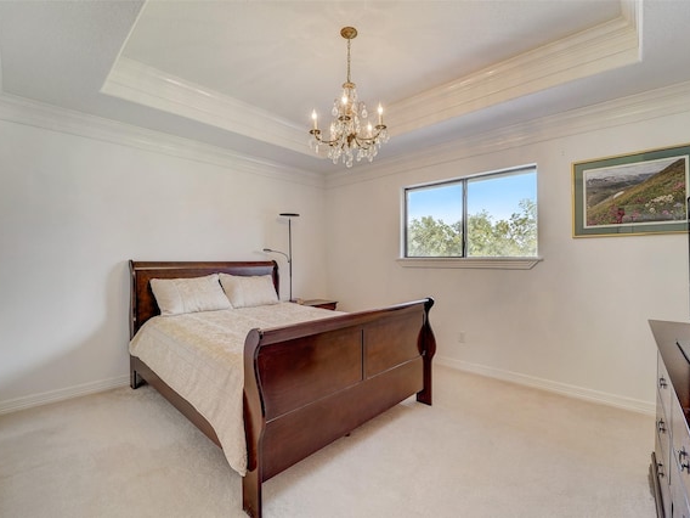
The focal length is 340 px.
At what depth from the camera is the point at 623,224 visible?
2745 millimetres

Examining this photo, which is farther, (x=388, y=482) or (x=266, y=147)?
(x=266, y=147)

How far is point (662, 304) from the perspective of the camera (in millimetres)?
2605

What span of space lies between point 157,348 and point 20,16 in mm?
2260

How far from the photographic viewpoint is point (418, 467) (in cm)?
202

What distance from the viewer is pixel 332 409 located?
207cm

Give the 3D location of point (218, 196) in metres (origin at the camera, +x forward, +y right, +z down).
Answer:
(4.06, -1.51, -0.75)

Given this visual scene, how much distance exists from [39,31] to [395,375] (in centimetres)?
317

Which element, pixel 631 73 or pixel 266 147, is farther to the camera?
pixel 266 147

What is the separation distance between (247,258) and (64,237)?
5.85 ft

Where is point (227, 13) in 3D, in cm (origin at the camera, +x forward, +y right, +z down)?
(222, -76, -159)

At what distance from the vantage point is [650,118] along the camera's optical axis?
2646mm

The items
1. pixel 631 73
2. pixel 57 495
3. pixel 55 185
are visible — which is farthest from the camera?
pixel 55 185

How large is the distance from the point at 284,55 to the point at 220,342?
2.20 meters

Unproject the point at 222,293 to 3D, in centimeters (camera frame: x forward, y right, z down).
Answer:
(360, -129, 37)

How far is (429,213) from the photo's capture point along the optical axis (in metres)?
4.18

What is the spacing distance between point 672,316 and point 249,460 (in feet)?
10.5

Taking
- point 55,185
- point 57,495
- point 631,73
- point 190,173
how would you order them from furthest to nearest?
1. point 190,173
2. point 55,185
3. point 631,73
4. point 57,495

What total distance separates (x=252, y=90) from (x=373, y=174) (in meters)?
1.92

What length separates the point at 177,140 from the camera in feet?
12.1

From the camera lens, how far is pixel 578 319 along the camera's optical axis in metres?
2.99

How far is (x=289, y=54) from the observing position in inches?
103
